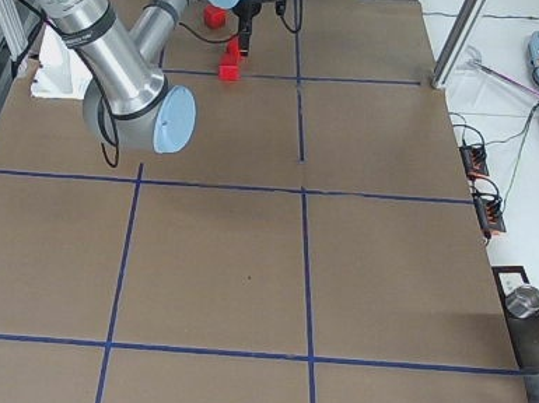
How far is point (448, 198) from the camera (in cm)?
122.6
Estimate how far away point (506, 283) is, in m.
1.13
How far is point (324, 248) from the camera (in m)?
1.15
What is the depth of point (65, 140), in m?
1.33
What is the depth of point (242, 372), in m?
0.99
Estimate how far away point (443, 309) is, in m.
1.06
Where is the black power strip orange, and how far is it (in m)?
(473, 157), 1.385 m
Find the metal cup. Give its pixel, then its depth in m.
(521, 302), 1.082 m
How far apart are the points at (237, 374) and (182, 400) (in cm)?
11.4
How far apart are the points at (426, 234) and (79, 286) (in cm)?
77.9
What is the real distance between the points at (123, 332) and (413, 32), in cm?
124.5
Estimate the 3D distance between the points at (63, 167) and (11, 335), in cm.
43.0
